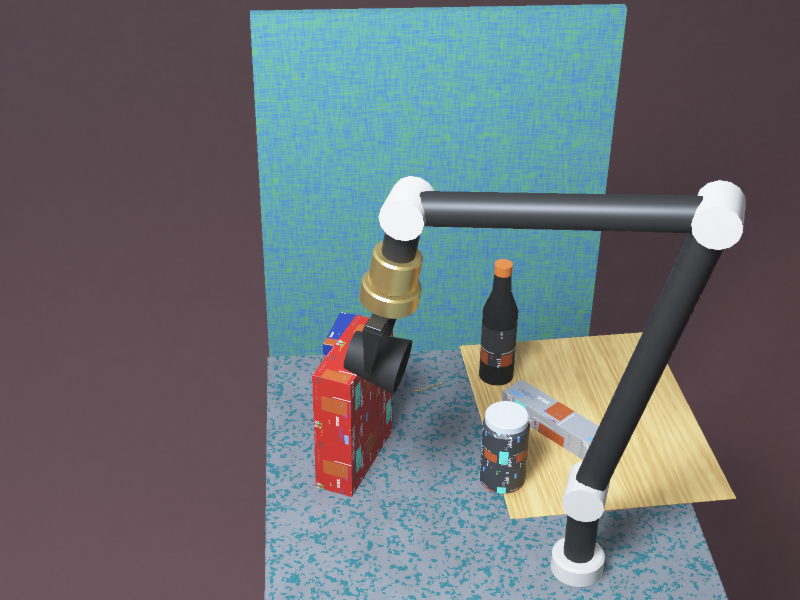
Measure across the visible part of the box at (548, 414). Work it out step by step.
True size ~ 5.8 cm
Endpoints: (539, 431), (557, 401)
Size in pixels = sqrt((557 - 539)**2 + (431 - 401)**2) = 35 px
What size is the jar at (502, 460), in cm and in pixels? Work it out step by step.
True size ~ 14.6 cm
Endpoints: (500, 493), (508, 401)
Size in pixels = sqrt((508 - 500)**2 + (493 - 401)**2) = 92 px
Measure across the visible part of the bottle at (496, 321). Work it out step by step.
True size ~ 5.7 cm
Endpoints: (482, 321), (516, 323)
Size in pixels = sqrt((516 - 482)**2 + (323 - 321)**2) = 34 px
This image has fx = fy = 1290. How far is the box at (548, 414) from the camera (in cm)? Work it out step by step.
Depth = focal length * true size / size in pixels = 1290 * 5.8 / 35 = 213.8 cm
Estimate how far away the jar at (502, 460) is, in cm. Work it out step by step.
Depth = focal length * true size / size in pixels = 1290 * 14.6 / 92 = 204.7 cm
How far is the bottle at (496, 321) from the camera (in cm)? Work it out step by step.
Depth = focal length * true size / size in pixels = 1290 * 5.7 / 34 = 216.3 cm
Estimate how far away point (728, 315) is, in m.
3.92
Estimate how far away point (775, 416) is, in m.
3.53
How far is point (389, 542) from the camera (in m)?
1.91
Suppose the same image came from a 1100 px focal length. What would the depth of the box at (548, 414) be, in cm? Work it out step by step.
Depth = focal length * true size / size in pixels = 1100 * 5.8 / 35 = 182.3 cm
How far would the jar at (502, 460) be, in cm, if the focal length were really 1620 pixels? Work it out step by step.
Depth = focal length * true size / size in pixels = 1620 * 14.6 / 92 = 257.1 cm
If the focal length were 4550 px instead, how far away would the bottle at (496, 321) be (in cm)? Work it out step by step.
Depth = focal length * true size / size in pixels = 4550 * 5.7 / 34 = 762.8 cm
